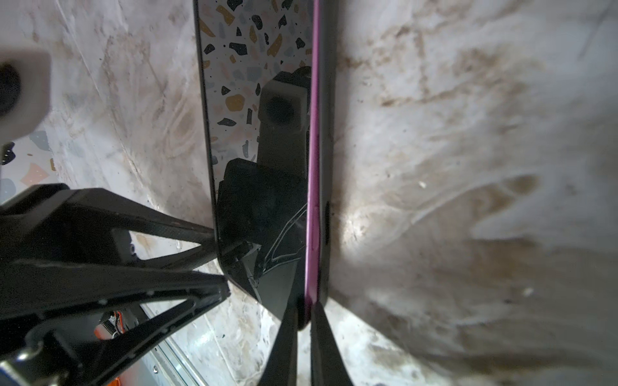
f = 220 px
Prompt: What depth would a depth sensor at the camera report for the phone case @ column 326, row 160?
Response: 3.4 inches

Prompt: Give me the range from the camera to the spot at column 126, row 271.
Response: 3.6 inches

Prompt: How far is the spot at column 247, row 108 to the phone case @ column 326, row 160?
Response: 1.7 inches

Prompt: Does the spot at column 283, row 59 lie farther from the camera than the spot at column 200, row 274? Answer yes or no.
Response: No

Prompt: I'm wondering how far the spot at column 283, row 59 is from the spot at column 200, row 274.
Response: 3.9 inches

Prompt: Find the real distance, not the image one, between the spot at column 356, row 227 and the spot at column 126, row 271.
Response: 3.9 inches

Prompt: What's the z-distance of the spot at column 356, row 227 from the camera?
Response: 3.5 inches

